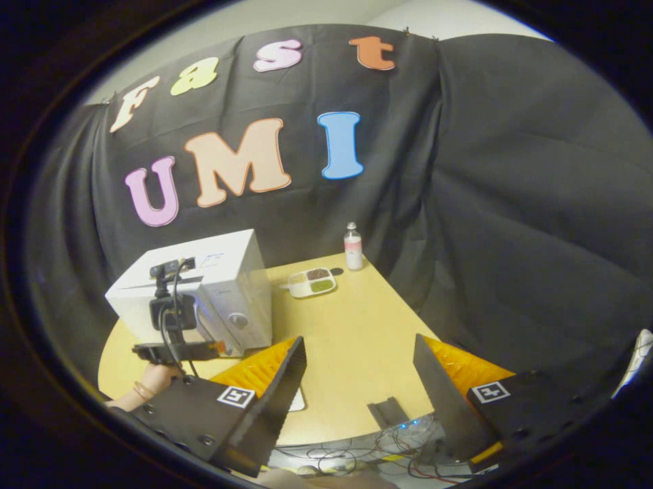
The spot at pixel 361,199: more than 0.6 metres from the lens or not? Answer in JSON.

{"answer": true}

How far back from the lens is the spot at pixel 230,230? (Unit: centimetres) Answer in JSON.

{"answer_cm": 77.3}

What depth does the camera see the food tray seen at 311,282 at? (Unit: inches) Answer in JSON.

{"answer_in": 28.8}

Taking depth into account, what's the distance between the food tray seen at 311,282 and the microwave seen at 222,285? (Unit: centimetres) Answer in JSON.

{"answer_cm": 38.9}

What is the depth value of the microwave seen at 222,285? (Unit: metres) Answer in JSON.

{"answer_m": 0.381}

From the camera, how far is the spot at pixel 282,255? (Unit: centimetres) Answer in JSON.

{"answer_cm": 86.1}

